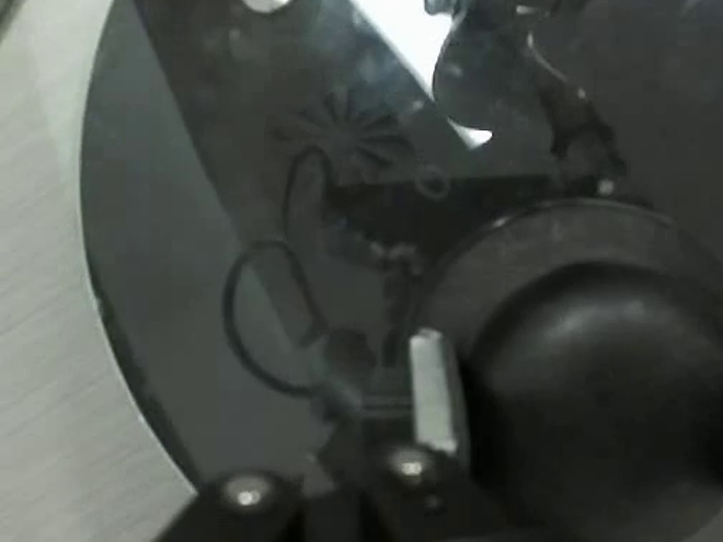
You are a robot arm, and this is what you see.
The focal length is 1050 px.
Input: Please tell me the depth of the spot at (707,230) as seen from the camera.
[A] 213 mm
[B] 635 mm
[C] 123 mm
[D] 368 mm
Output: A
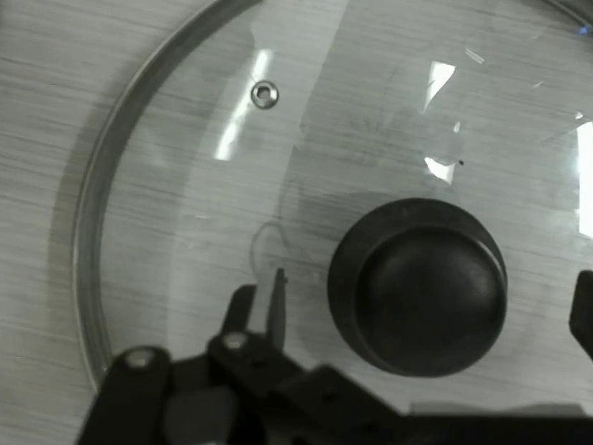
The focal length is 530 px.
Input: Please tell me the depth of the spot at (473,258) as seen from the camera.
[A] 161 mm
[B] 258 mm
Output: A
